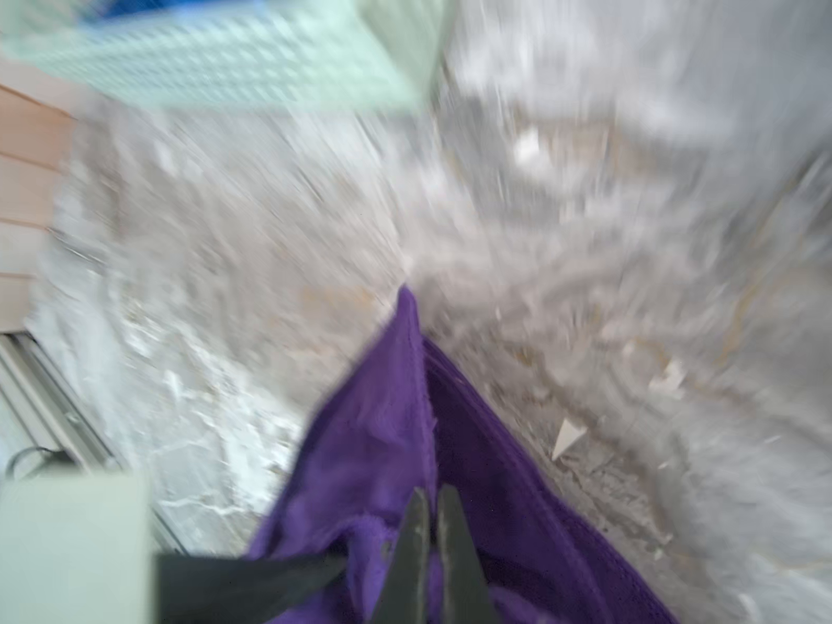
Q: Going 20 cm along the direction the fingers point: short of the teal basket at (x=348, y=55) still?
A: No
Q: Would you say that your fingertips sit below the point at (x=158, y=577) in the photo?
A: No.
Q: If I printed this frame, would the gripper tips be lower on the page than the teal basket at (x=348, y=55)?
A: Yes.
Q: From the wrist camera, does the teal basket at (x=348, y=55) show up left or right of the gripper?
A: I'm going with left.
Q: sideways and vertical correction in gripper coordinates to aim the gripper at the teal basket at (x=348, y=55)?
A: The gripper should go 3.4 cm left and 11.1 cm up.
